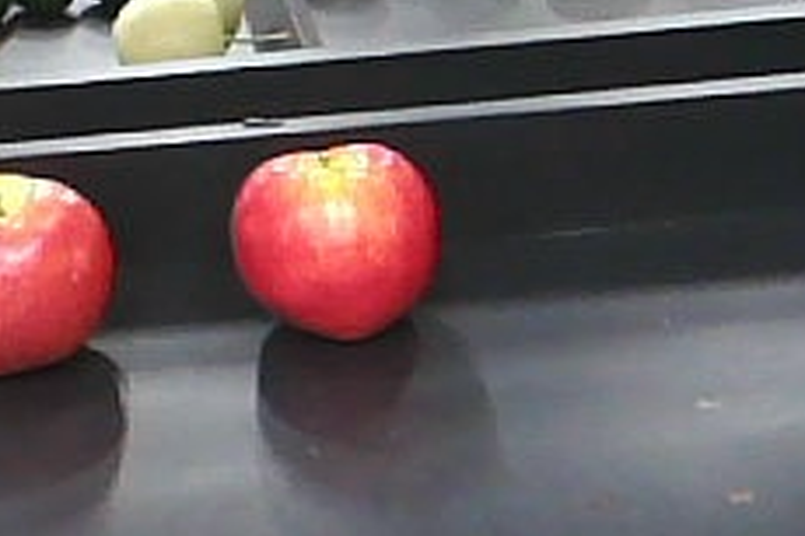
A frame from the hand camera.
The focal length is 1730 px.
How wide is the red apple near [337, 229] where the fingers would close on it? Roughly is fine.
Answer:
98 mm
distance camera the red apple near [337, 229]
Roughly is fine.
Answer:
791 mm
